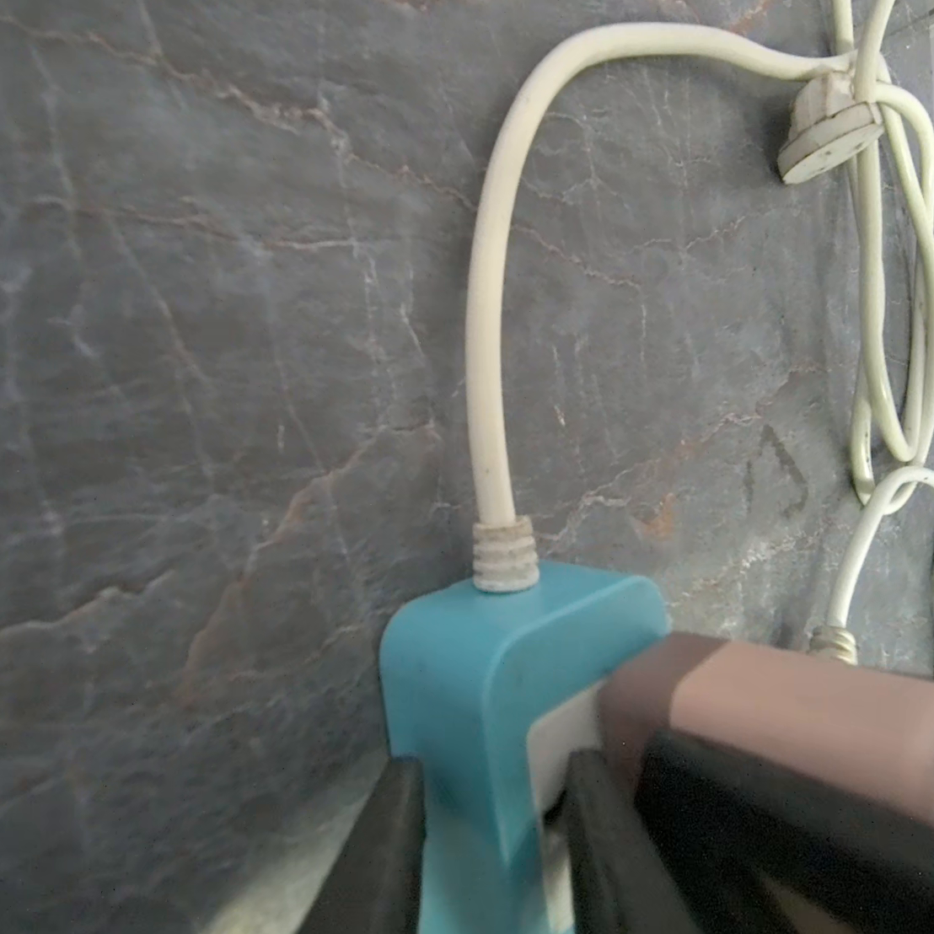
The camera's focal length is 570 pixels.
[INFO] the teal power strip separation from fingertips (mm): 24
